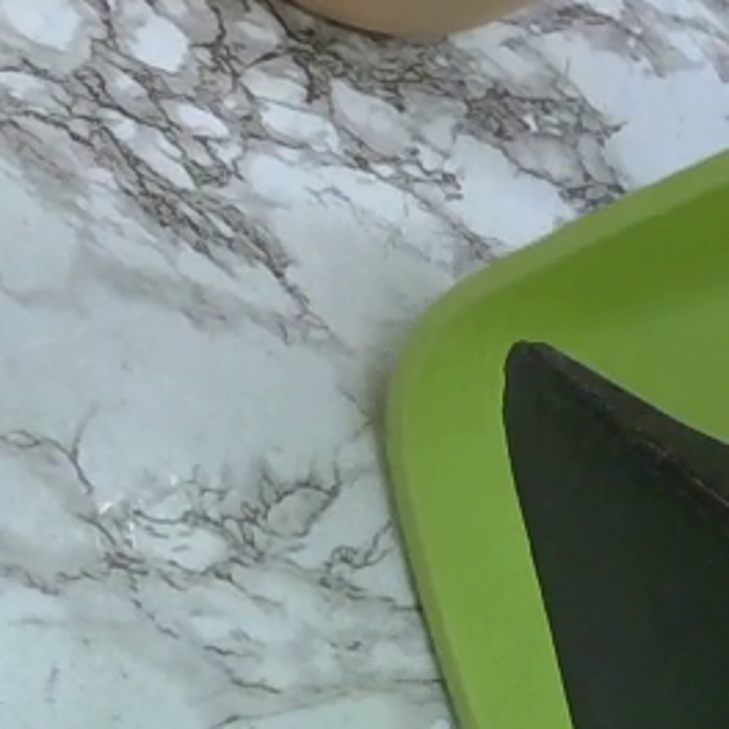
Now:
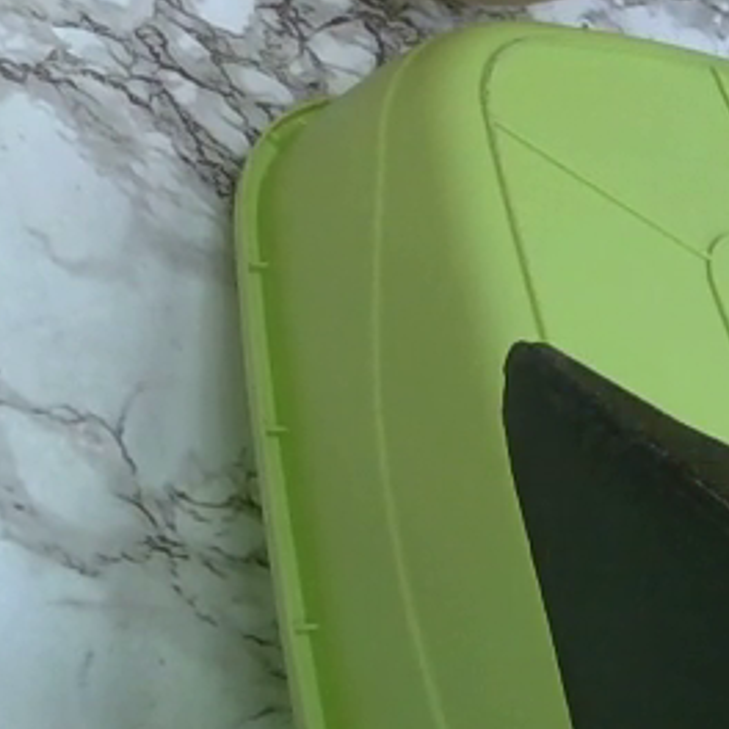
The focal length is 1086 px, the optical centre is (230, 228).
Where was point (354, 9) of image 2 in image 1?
[283, 45]
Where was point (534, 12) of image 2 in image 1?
[455, 41]
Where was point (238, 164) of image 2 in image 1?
[179, 194]
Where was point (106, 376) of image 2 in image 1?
[59, 402]
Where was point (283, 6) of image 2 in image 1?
[215, 45]
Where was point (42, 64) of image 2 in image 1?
out of view
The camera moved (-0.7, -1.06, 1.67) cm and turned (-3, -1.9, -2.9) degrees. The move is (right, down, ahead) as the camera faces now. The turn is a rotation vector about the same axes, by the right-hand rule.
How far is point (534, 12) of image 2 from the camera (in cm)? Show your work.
Match in image 1: (455, 41)
Lens distortion: small
Corrected for the turn = (455, 41) rotated by (3, 1.9, 2.9) degrees = (506, -7)
Shift in x = 506 - 534 = -28 px
Pixels from centre = 506 - 230 = 276 px
Depth = (focal length * move right - pixels from centre * move ahead) / shift = (1086 * (-0.7) - 276 * 1.67) / (-28) = (-760.2 - 460.92) / (-28) = -1221.12 / (-28) = 43.6 cm
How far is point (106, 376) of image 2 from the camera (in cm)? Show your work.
Match in image 1: (59, 402)
Lens distortion: small
Corrected for the turn = (59, 402) rotated by (3, 1.9, 2.9) degrees = (90, 336)
Shift in y = 336 - 376 = -40 px
Pixels from centre = 336 - 228 = 108 px
Depth = (focal length * move down - pixels from centre * move ahead) / shift = (1086 * (-1.06) - 108 * 1.67) / (-40) = (-1151.16 - 180.36) / (-40) = -1331.52 / (-40) = 33.3 cm
